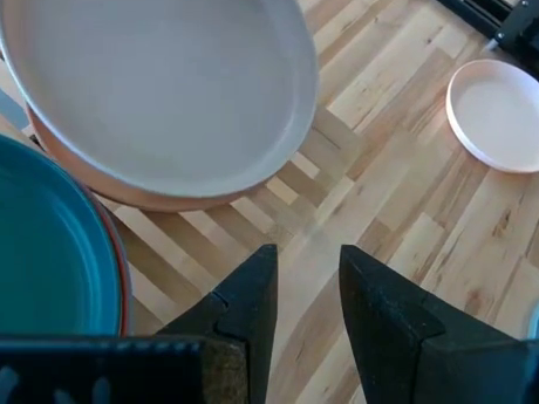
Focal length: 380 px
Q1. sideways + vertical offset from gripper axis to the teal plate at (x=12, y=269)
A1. Go 14.1 centimetres to the left and 4.2 centimetres down.

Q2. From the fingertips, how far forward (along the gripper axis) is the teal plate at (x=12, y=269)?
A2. Still 6.4 centimetres.

